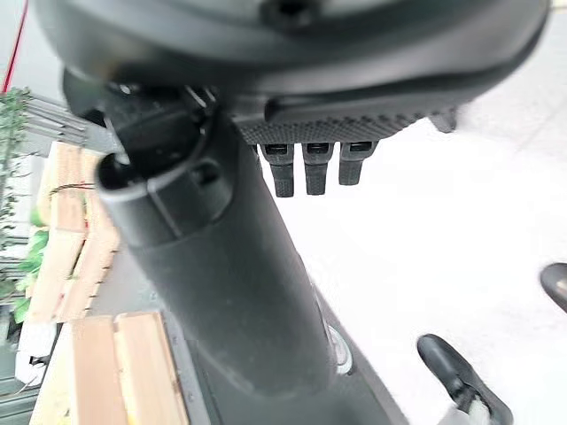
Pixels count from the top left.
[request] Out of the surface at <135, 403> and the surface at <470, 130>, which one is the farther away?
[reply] My answer is the surface at <470, 130>.
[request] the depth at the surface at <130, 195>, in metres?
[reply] Looks like 0.050 m.
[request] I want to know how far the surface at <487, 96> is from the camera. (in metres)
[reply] The depth is 0.533 m.
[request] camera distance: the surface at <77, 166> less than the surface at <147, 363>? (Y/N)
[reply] N
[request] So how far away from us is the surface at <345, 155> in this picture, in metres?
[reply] It's roughly 0.135 m from the lens.
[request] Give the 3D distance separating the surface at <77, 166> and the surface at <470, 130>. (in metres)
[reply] It comes to 1.028 m.
